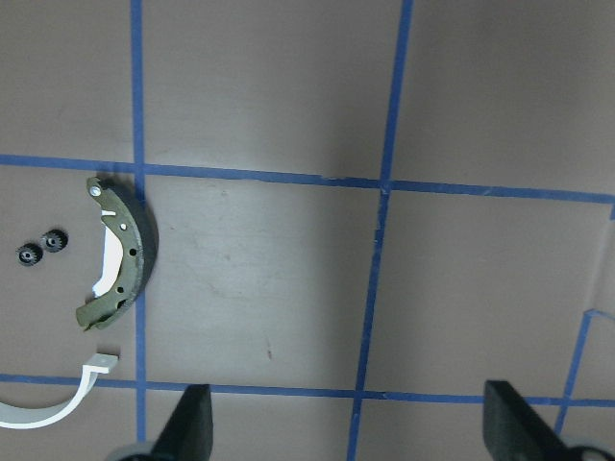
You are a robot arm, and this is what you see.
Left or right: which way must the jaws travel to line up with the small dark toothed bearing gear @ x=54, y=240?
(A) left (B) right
A
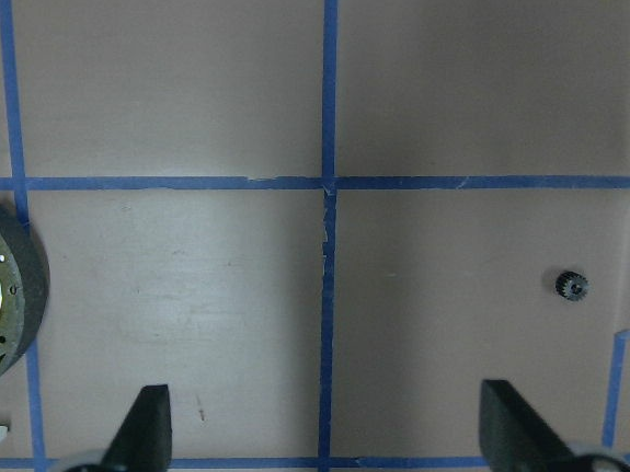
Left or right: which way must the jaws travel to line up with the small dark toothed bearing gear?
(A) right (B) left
A
